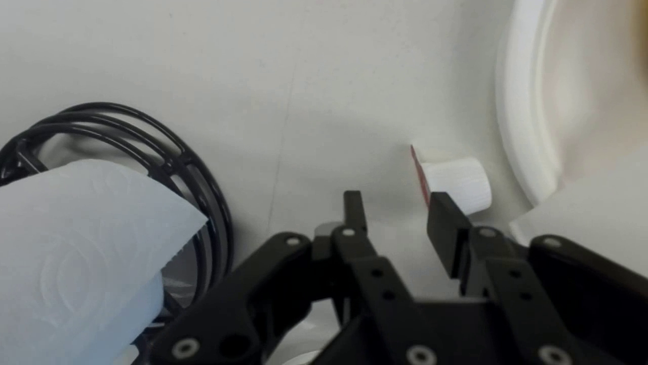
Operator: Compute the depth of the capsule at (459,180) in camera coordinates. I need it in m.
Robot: 0.179m.
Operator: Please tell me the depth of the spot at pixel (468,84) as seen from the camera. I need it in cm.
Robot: 18.4cm.
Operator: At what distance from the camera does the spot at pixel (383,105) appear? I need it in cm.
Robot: 19.7cm.
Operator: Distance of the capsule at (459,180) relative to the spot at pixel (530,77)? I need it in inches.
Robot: 2.1in.
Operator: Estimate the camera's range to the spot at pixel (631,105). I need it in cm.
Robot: 16.7cm.
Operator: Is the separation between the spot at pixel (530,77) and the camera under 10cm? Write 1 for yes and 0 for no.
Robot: 0
